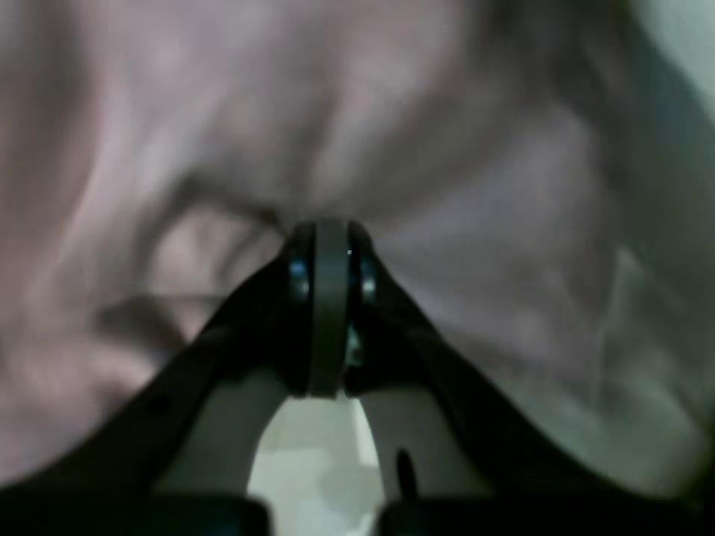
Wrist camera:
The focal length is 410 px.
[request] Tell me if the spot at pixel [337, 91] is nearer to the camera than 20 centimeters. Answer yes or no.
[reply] Yes.
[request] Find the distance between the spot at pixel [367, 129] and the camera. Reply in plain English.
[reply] Approximately 15.4 centimeters.
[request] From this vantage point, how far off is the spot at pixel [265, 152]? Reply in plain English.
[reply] Looks like 14.9 centimeters.
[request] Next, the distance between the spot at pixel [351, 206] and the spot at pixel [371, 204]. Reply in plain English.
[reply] Roughly 0.8 centimeters.
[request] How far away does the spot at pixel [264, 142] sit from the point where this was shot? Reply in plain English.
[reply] 14.9 centimeters or so.
